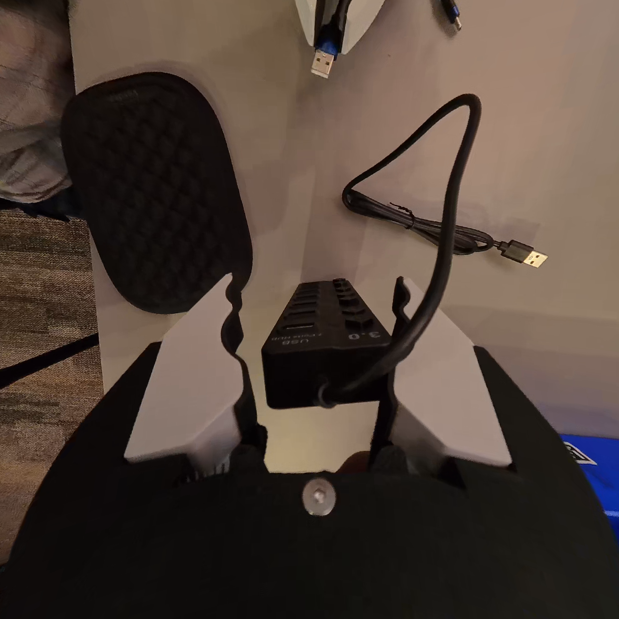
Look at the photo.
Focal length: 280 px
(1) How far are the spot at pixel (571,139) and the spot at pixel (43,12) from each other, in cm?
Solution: Roughly 41.5cm.
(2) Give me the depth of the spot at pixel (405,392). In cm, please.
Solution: 7.4cm from the camera.
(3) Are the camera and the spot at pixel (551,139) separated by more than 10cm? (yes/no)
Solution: yes
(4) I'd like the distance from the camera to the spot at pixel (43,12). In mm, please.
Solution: About 204mm.
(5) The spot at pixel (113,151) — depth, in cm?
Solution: 22.2cm or so.
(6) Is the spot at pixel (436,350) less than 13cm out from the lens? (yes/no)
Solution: yes
